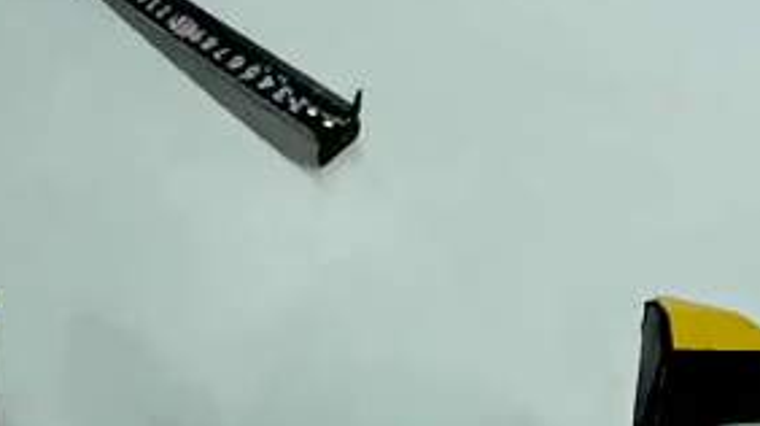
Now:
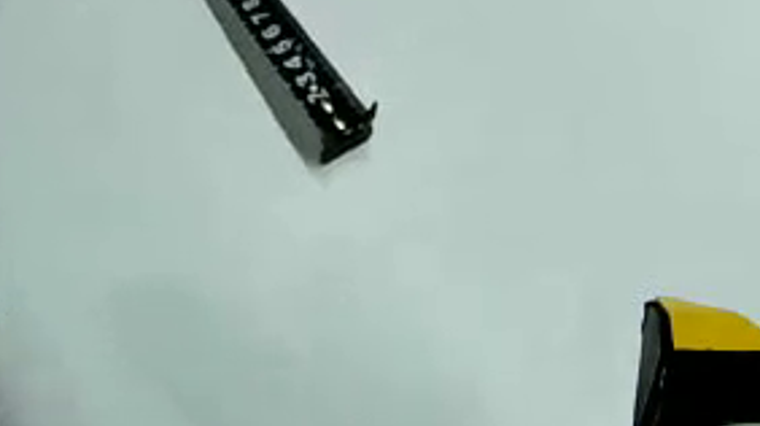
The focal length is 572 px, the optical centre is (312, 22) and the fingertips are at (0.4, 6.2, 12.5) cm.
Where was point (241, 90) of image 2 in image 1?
[213, 117]
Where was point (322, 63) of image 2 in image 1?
[294, 76]
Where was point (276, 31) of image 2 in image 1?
[241, 60]
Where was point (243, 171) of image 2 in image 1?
[228, 186]
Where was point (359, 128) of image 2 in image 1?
[348, 123]
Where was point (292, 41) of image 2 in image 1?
[259, 65]
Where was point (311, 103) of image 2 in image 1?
[295, 112]
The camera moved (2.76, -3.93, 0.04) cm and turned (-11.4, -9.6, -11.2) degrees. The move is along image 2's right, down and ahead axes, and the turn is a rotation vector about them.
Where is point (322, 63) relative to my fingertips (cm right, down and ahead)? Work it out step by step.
Same point in image 1: (294, 76)
Lens distortion: small
With the camera's turn undone = (294, 76) rotated by (11.4, 9.6, 11.2) degrees = (391, -33)
Disparity in y = -33 - 63 = -96 px
Pixels from centre = -33 - 22 = -55 px
Depth = (focal length × move down - pixels from centre × move ahead) / disparity = (572 × (-3.93) - (-55) × 0.04) / (-96) = (-2247.96 - (-2.2)) / (-96) = -2245.76 / (-96) = 23.4 cm
Right of the camera = (x - centre x) × depth / focal length = (322 - 312) × 23.4 / 572 = 0.4 cm
Down from the camera = (y - centre y) × depth / focal length = (63 - 22) × 23.4 / 572 = 1.7 cm
Offset = (right, down, depth) - fingertips = (0.4, 1.7, 23.4) - (0.4, 6.2, 12.5) = (0.0, -4.5, 10.9) cm
Between the fingers? no
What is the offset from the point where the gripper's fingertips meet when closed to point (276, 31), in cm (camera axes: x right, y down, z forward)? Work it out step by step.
Same point in image 1: (241, 60)
Lens distortion: small
With the camera's turn undone = (241, 60) rotated by (11.4, 9.6, 11.2) degrees = (342, -59)
Disparity in y = -59 - 31 = -90 px
Pixels from centre = -59 - 22 = -81 px
Depth = (focal length × move down - pixels from centre × move ahead) / disparity = (572 × (-3.93) - (-81) × 0.04) / (-90) = (-2247.96 - (-3.24)) / (-90) = -2244.72 / (-90) = 24.9 cm
Right of the camera = (x - centre x) × depth / focal length = (276 - 312) × 24.9 / 572 = -1.6 cm
Down from the camera = (y - centre y) × depth / focal length = (31 - 22) × 24.9 / 572 = 0.4 cm
Offset = (right, down, depth) - fingertips = (-1.6, 0.4, 24.9) - (0.4, 6.2, 12.5) = (-2.0, -5.8, 12.4) cm
Between the fingers? no
